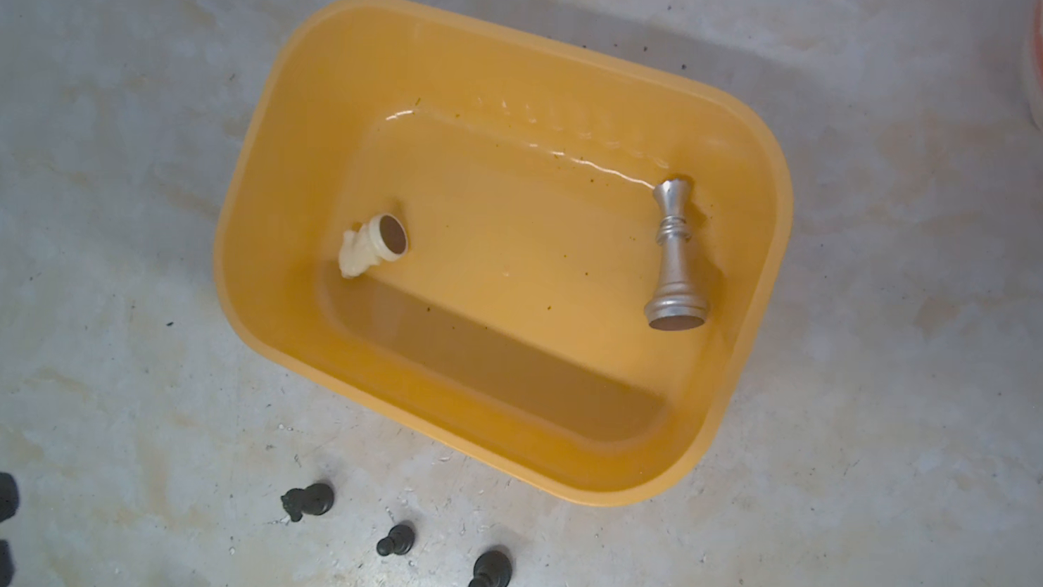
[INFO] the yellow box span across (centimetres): 16.9
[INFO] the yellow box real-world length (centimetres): 24.4
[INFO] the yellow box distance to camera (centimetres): 23.2
